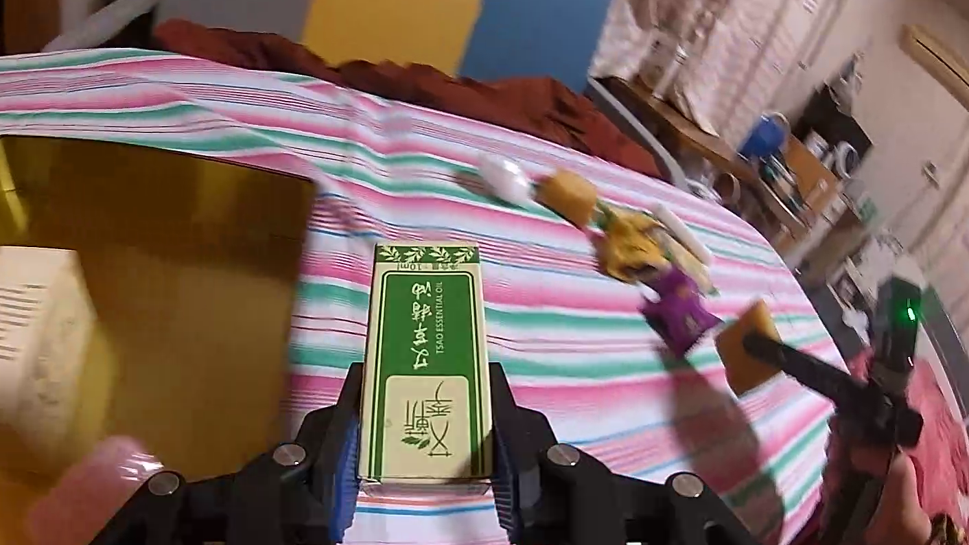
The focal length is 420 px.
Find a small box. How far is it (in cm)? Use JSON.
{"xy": [427, 384], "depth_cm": 10.0}
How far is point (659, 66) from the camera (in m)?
1.131
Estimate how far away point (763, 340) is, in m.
0.245
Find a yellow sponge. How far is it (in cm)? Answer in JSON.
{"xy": [748, 372], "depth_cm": 26.0}
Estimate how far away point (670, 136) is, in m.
0.986
